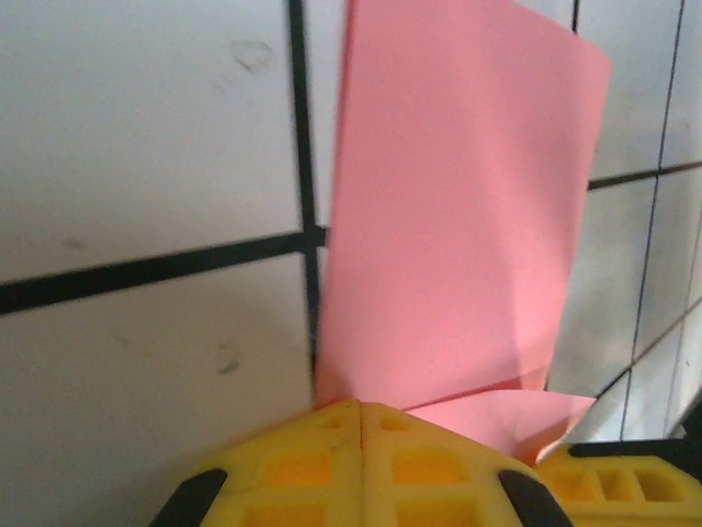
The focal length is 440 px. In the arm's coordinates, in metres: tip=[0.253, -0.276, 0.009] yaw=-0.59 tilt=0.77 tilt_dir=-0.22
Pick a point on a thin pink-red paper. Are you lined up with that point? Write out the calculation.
Thin pink-red paper: at (474, 98)
Where the gripper would land if lowered straight down: (349, 420)
Offset right in the picture ≈ 0.037 m
Offset up in the picture ≈ 0.071 m
Picture right, in the arm's axes = (cos(yaw), sin(yaw)) = (cos(-0.59), sin(-0.59)) = (0.831, -0.556)
Picture up, in the arm's axes = (-sin(yaw), cos(yaw)) = (0.556, 0.831)
Move = offset right × picture right + offset up × picture up = 0.037 × (0.831, -0.556) + 0.071 × (0.556, 0.831) = (0.070, 0.038) m
Goal = tip + move = (0.253, -0.276) + (0.070, 0.038) = (0.323, -0.238) m
Length of the move = √(0.070² + 0.038²) = 0.080 m
Lined up (within 0.02 m)? 0.080 ≥ 0.02, so no
